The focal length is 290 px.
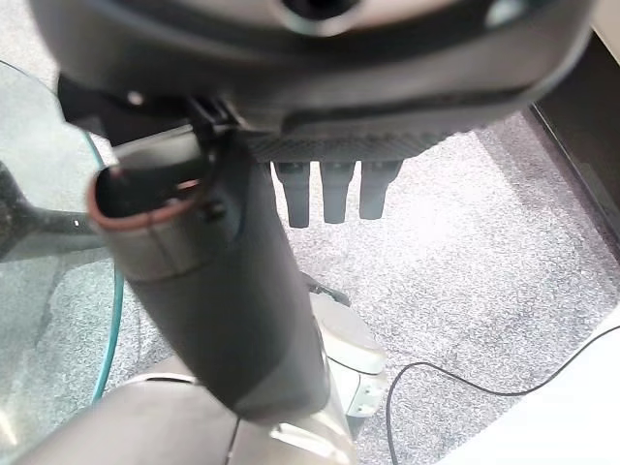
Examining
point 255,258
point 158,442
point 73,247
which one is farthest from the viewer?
point 73,247

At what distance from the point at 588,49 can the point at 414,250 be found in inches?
18.72

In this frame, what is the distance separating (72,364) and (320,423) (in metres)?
0.669

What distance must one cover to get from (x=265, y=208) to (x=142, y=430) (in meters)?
0.089

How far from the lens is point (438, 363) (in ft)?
1.922

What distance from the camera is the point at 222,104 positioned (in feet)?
0.170

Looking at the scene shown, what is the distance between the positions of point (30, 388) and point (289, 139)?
79.6 cm

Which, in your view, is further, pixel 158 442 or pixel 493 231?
pixel 493 231

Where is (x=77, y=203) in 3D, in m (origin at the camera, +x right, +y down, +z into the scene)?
(-0.476, -0.078, 0.590)

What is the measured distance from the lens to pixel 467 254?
0.607 metres

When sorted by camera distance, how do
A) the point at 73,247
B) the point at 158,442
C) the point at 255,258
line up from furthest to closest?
1. the point at 73,247
2. the point at 158,442
3. the point at 255,258

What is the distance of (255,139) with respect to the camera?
6.4 cm

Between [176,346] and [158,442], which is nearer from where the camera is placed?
[176,346]

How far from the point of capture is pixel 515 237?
2.014 feet

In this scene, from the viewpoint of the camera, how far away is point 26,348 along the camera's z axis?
567 millimetres

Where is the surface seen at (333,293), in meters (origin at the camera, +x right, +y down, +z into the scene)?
(0.045, 0.103, 0.590)

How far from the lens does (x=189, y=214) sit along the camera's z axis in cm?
5.1

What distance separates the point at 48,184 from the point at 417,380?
0.842m

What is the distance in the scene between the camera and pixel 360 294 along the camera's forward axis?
59.2cm

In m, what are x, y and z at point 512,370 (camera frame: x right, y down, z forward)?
(0.404, 0.258, 0.591)

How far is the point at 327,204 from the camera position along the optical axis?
0.132 metres

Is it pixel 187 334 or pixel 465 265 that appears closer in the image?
pixel 187 334

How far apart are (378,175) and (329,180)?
1.8cm
